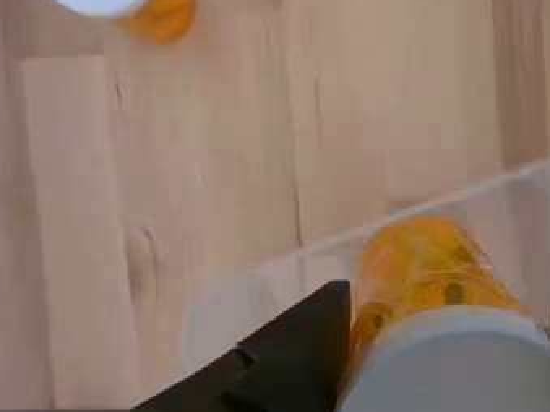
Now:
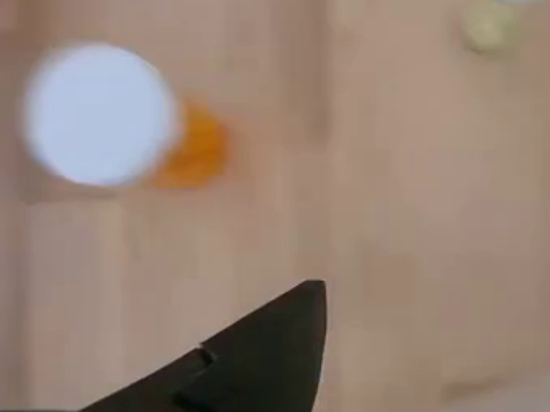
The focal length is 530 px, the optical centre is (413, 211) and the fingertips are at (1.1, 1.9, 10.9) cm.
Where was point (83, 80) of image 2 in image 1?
out of view
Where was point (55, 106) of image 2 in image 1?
out of view
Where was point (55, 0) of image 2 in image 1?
out of view
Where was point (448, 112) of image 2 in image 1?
out of view
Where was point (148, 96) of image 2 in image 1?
out of view
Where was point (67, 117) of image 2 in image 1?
out of view
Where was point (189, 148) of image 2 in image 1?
[161, 5]
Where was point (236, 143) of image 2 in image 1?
[201, 5]
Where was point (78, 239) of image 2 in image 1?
[67, 90]
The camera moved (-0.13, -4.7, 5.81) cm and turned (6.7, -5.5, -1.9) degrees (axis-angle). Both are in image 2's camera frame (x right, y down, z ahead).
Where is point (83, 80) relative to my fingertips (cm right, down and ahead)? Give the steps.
In image 1: out of view, so can't triangulate
Depth by eye ≈ 16.1 cm
Right of the camera ≈ -10.2 cm
Down from the camera ≈ -4.0 cm
From the fingertips = (right, down, depth) − fingertips = (-10.2, -4.0, 16.1) − (1.1, 1.9, 10.9) = (-11.3, -5.9, 5.2) cm
Between the fingers? no
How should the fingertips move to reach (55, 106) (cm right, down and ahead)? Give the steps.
In image 1: out of view, so can't triangulate
Depth by eye ≈ 16.0 cm
Right of the camera = (x − centre x) × depth ÷ focal length = (55 − 413) × 16.0 ÷ 530 = -10.8 cm
Down from the camera = (y − centre y) × depth ÷ focal length = (106 − 211) × 16.0 ÷ 530 = -3.2 cm
From the fingertips = (right, down, depth) − fingertips = (-10.8, -3.2, 16.0) − (1.1, 1.9, 10.9) = (-11.9, -5.1, 5.1) cm
Between the fingers? no
